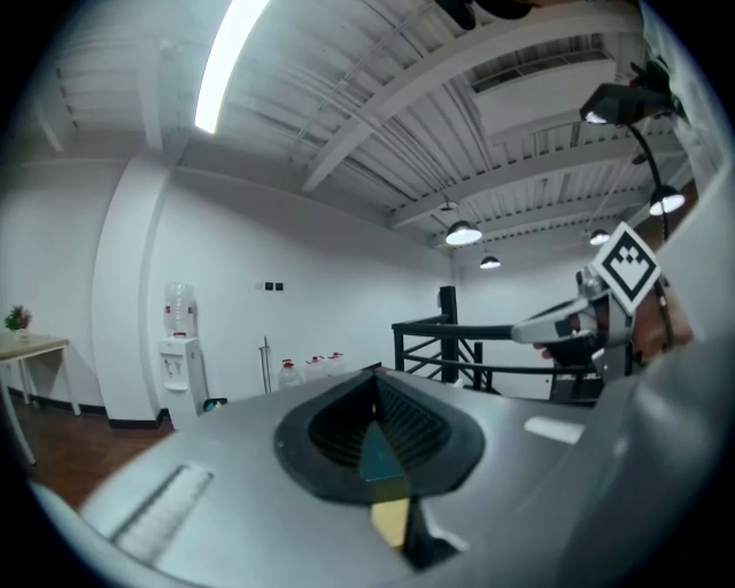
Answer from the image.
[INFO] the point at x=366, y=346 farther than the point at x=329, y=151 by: 1.17 metres.
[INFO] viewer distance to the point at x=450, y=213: 3.22 metres.
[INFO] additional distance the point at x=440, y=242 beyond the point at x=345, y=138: 3.06 metres.
